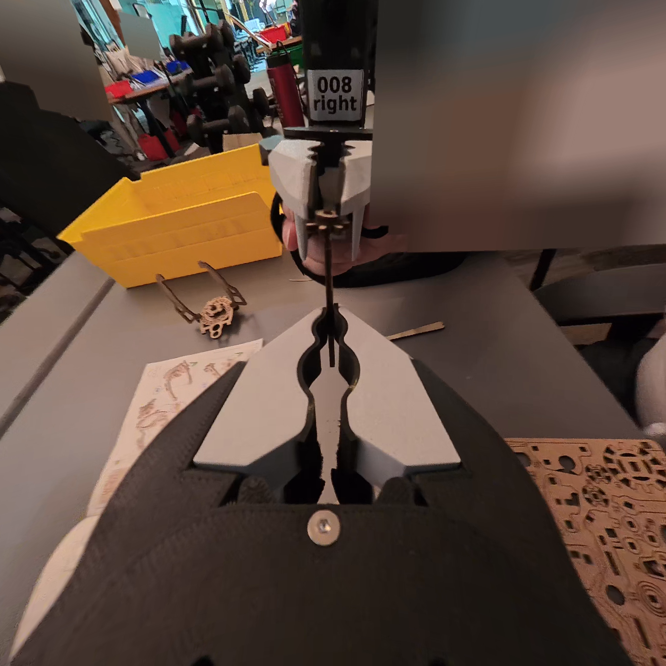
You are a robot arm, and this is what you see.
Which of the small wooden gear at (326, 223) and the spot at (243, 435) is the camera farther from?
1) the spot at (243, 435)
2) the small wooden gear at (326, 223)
2) the small wooden gear at (326, 223)

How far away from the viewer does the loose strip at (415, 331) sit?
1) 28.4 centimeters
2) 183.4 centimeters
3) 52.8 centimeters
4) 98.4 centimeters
1) 28.4 centimeters

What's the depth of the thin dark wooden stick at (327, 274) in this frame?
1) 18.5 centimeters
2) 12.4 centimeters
2) 12.4 centimeters

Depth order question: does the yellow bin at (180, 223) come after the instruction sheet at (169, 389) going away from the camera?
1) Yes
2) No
1) Yes

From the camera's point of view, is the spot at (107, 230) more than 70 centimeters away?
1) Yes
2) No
2) No

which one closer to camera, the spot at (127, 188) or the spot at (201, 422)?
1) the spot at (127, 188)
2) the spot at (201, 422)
2) the spot at (201, 422)

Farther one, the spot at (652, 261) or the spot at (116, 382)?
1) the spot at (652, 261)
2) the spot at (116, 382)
1) the spot at (652, 261)

